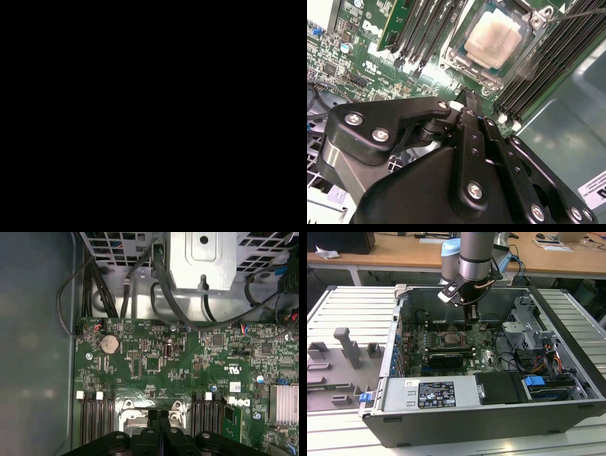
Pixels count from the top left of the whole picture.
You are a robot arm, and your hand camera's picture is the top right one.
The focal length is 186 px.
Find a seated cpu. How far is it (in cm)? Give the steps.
Pixel: (494, 39)
Edge pixels: (477, 62), (508, 17)
Span in the image = sqrt((508 - 477)^2 + (62 - 17)^2) = 55 px
Physical span: about 4.8 cm
Depth = focal length * physical span / span in the image = 186 * 4.8 / 55 = 16.2 cm
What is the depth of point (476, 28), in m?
0.17
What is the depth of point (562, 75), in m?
0.19
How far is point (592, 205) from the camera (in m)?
0.12
